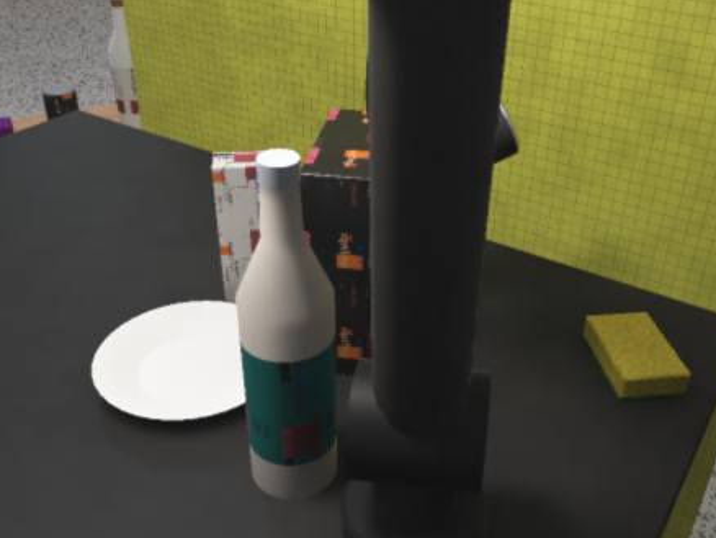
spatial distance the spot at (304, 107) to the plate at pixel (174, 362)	25 inches
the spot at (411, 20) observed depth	14 inches
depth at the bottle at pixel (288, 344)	23 inches
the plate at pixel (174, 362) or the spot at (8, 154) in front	the plate at pixel (174, 362)
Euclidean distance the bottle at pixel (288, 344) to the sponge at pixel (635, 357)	15 inches
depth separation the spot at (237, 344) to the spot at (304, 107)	19 inches
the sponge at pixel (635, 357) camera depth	31 inches
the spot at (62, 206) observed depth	45 inches
